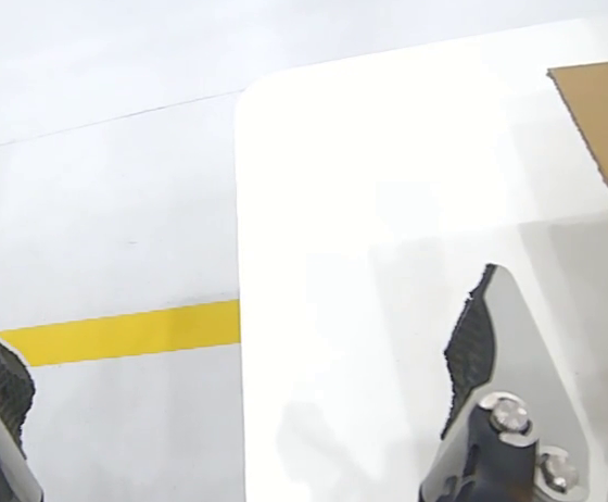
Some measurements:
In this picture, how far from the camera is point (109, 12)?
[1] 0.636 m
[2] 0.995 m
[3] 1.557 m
3
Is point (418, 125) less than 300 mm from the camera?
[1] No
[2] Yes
1
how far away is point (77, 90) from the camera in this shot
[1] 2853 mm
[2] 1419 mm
2
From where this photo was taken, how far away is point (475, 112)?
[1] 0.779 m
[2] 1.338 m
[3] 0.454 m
3
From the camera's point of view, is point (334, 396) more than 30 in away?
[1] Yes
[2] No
2
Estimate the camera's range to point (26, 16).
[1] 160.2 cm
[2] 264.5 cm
1
